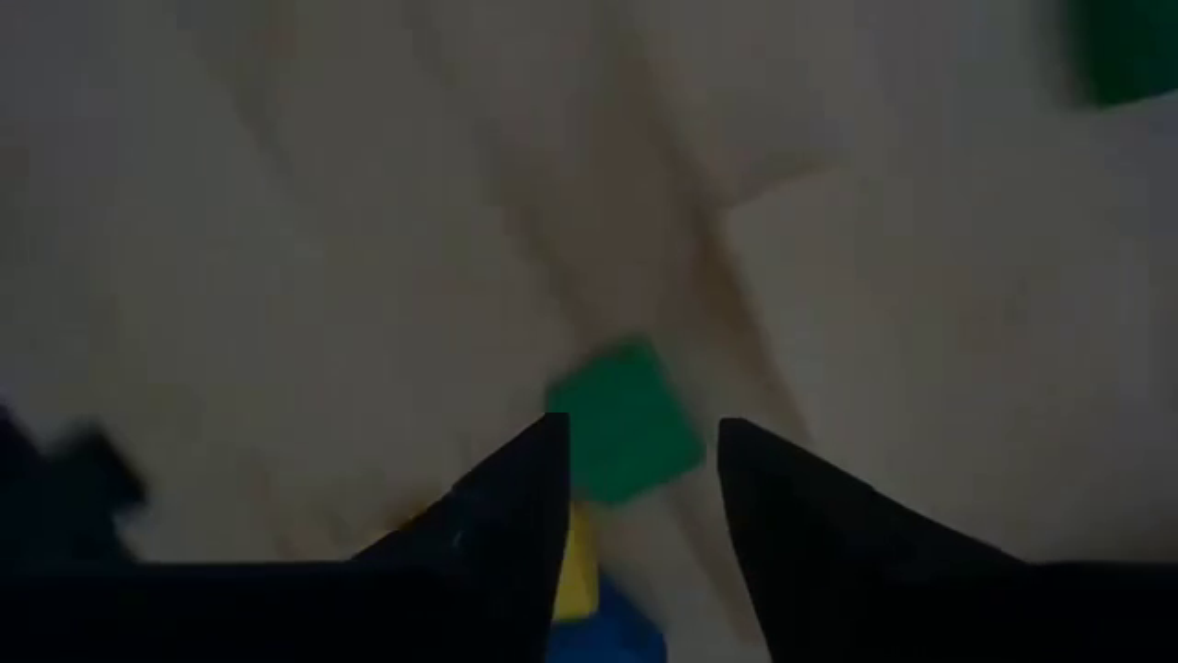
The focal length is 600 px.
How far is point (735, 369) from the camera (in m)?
0.163
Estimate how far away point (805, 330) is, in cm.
16.0
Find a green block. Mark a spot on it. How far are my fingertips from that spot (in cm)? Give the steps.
Where the fingertips would meet: pixel (652, 438), depth ~ 10.9 cm
Green block: pixel (635, 442), depth ~ 15.3 cm
Forward = object depth - fingertip depth = 15.3 - 10.9 = 4.4 cm
Right of the fingertips ~ 0.0 cm
Down from the fingertips ~ 0.9 cm
Total distance = sqrt(forward**2 + right**2 + down**2) = sqrt(4.4**2 + 0.0**2 + 0.9**2) = 4.5 cm
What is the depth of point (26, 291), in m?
0.156
